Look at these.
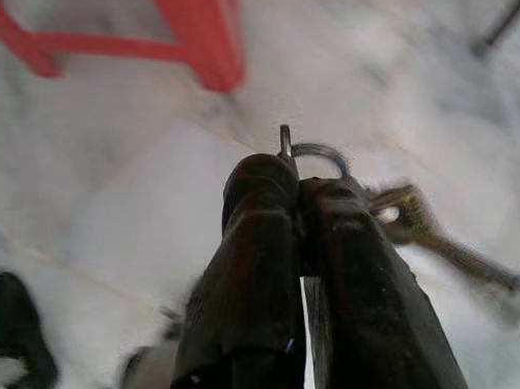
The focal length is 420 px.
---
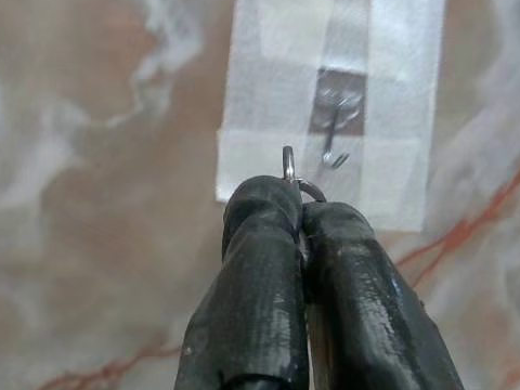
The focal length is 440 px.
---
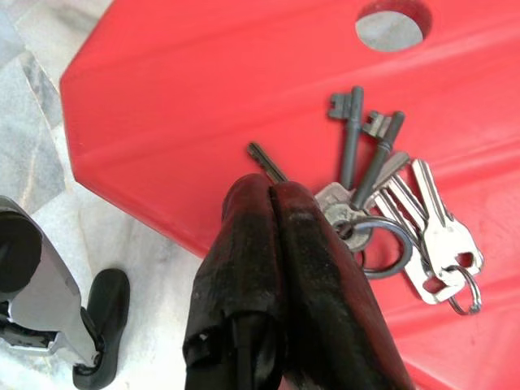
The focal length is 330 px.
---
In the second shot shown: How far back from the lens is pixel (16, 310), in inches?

6.1 inches

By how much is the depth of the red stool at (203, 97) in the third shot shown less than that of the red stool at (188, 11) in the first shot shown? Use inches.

10.7 inches

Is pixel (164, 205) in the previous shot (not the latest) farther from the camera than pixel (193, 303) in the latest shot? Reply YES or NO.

YES

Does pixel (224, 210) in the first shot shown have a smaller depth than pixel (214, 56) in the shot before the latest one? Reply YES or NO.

YES

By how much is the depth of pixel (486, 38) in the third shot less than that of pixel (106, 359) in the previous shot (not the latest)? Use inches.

1.2 inches

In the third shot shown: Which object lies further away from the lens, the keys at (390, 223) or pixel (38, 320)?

pixel (38, 320)

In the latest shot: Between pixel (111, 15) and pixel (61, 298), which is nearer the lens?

pixel (111, 15)

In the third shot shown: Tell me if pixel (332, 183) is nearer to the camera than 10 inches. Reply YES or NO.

YES

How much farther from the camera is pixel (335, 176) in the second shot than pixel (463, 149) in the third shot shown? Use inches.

1.7 inches

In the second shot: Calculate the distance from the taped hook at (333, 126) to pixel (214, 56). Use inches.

2.1 inches

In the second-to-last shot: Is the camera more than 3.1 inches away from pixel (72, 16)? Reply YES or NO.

YES

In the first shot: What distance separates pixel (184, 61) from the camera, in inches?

21.9 inches

